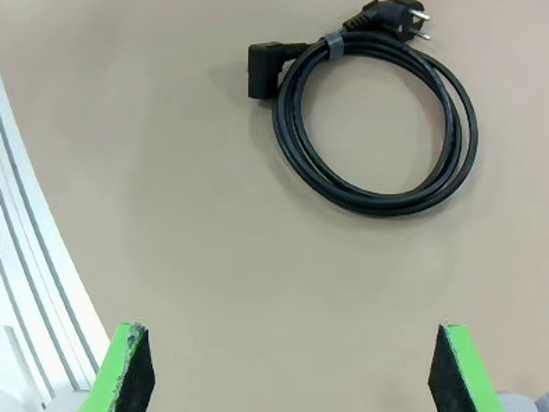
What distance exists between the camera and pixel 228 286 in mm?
344

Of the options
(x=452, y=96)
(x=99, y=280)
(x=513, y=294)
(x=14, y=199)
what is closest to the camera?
(x=513, y=294)

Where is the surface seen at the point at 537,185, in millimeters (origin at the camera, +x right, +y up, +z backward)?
(203, 19, -351)

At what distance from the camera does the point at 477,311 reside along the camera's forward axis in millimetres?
327

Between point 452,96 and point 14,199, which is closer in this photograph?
point 452,96

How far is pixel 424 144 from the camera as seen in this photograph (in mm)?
366

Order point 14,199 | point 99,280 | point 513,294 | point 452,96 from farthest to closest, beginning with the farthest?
1. point 14,199
2. point 452,96
3. point 99,280
4. point 513,294

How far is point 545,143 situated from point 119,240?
0.341 metres

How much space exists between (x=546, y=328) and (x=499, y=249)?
0.069 meters

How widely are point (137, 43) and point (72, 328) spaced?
0.961ft

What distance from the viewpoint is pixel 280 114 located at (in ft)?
1.184

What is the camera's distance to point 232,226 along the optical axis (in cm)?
35.7

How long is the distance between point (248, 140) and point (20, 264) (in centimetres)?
31.9

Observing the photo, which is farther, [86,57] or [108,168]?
[86,57]

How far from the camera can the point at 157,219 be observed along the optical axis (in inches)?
14.28

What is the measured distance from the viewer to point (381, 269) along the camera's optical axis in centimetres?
34.0

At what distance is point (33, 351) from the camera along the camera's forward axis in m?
0.479

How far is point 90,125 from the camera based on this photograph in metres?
0.392

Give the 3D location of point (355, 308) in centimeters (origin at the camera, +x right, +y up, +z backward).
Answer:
(5.6, -7.0, -33.3)

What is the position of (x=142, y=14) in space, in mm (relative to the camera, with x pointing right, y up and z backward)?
(-120, 176, -425)

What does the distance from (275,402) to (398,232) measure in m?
0.146

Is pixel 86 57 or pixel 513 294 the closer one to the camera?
pixel 513 294

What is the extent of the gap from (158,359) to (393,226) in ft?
0.624
